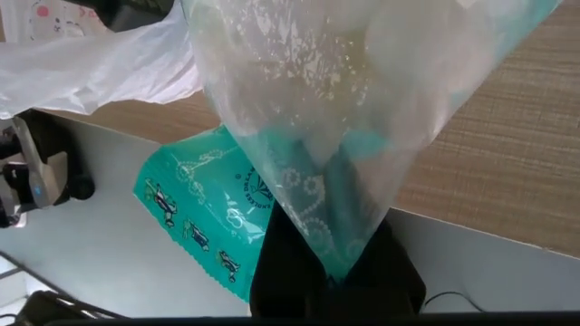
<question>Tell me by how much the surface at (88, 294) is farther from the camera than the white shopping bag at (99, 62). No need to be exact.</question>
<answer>157 cm</answer>
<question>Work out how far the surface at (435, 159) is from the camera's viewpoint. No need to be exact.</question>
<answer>27 cm</answer>
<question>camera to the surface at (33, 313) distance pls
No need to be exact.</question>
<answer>49 cm</answer>
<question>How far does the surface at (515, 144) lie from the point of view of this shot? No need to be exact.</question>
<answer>24 cm</answer>
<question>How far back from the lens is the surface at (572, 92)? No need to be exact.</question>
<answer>22 cm</answer>
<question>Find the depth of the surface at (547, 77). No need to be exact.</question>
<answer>23 cm</answer>
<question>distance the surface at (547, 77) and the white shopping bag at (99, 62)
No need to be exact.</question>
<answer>35 cm</answer>
